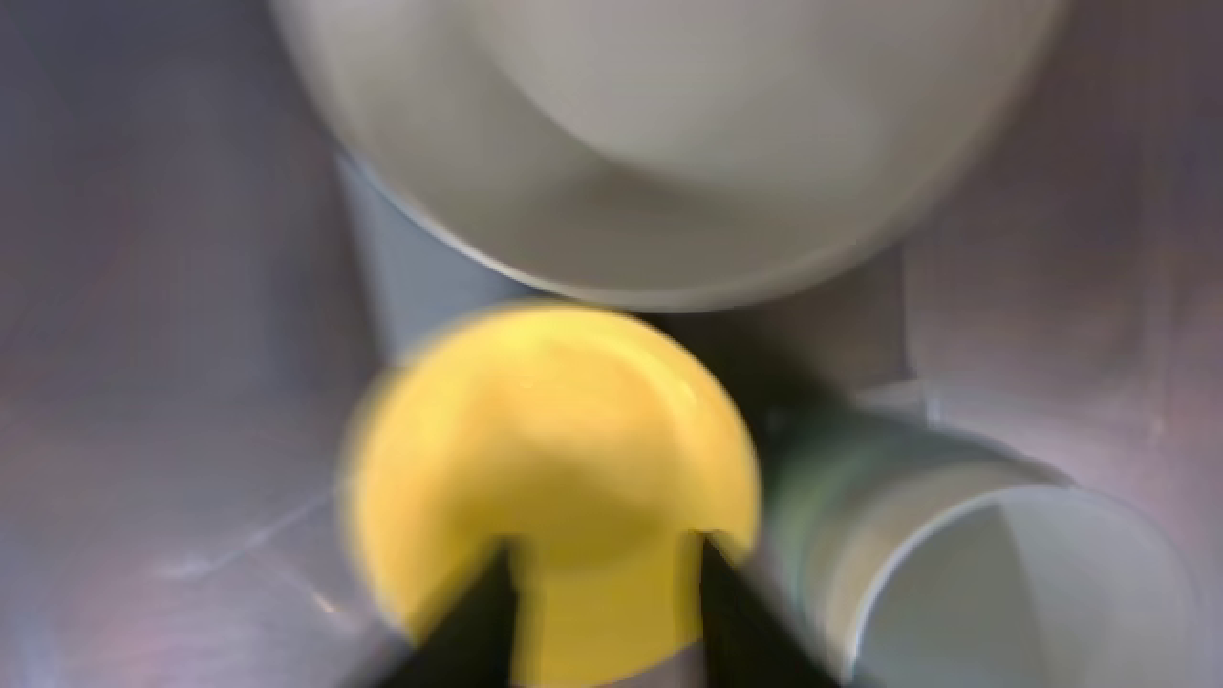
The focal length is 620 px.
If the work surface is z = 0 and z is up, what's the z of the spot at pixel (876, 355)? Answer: Around 0 centimeters
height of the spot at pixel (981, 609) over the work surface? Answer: Around 11 centimeters
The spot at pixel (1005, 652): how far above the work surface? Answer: Around 11 centimeters
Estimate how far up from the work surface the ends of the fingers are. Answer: Around 16 centimeters
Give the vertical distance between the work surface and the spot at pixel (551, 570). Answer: Around 4 centimeters
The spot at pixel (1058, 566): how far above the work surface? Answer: Around 11 centimeters
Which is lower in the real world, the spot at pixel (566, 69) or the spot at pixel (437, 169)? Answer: The spot at pixel (566, 69)
